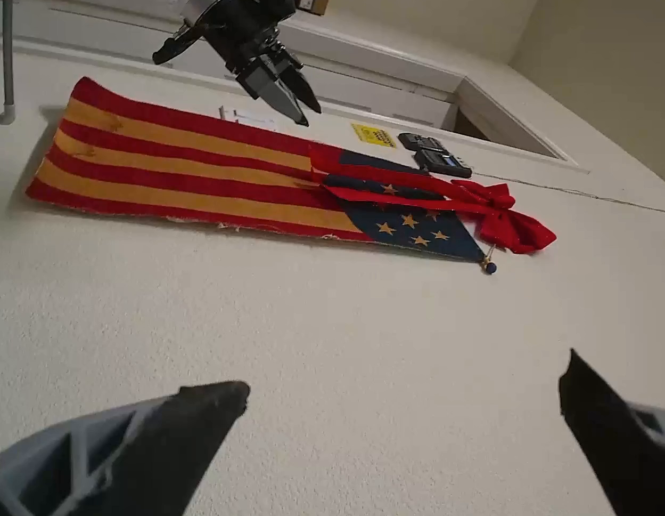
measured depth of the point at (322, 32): 192.5 cm
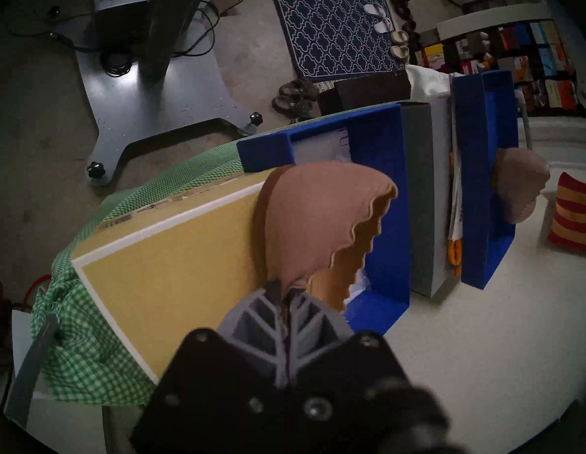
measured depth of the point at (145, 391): 19.0 cm
